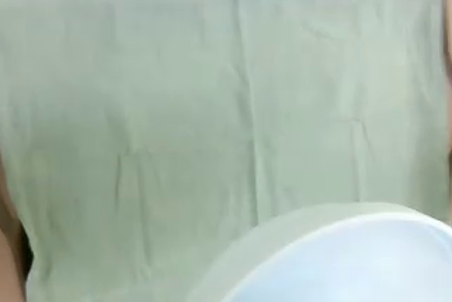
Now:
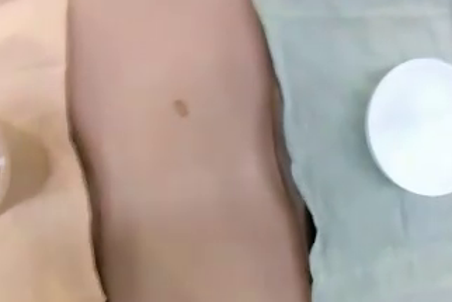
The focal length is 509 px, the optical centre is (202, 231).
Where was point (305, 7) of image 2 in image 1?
out of view
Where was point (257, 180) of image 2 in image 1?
out of view
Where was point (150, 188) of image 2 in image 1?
out of view
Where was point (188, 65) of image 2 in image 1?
out of view
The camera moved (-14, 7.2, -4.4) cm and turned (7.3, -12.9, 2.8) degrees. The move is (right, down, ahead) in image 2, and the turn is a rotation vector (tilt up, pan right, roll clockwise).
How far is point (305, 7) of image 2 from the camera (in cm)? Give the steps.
In image 1: out of view, so can't triangulate
Depth by eye ~ 41.4 cm
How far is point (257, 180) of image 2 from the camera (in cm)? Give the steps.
In image 1: out of view, so can't triangulate
Depth by eye ~ 45.1 cm
